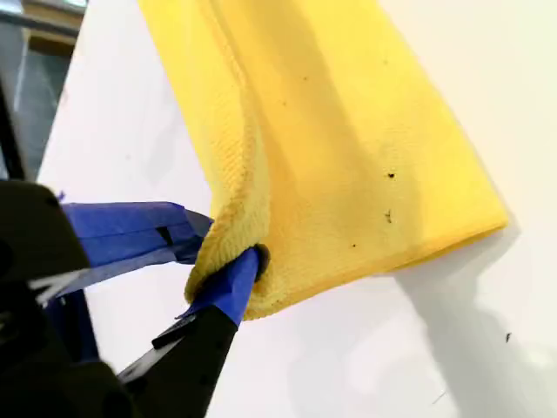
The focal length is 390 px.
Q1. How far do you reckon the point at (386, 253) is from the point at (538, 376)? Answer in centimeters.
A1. Close to 8.7 centimeters.

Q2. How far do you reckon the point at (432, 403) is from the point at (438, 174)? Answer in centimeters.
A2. Close to 12.3 centimeters.

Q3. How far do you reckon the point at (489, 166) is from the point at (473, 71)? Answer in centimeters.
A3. Close to 4.9 centimeters.

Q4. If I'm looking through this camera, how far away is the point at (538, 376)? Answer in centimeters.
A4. 17.9 centimeters or so.

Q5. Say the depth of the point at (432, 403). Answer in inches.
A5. I'd estimate 8.4 inches.

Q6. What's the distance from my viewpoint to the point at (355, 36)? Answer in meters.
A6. 0.226 meters from the camera.

